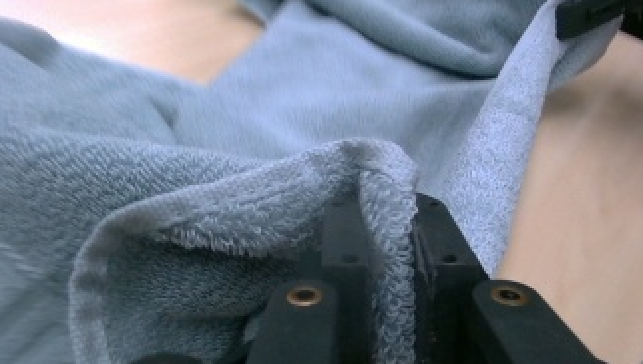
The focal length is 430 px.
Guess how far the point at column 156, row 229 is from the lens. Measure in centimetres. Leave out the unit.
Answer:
11.9
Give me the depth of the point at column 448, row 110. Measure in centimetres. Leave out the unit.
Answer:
28.1
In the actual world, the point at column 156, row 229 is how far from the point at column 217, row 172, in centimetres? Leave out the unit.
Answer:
3.9
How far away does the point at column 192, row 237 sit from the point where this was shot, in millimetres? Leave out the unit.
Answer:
118
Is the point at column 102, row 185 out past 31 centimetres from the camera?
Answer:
No.
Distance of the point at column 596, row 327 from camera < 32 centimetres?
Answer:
Yes.
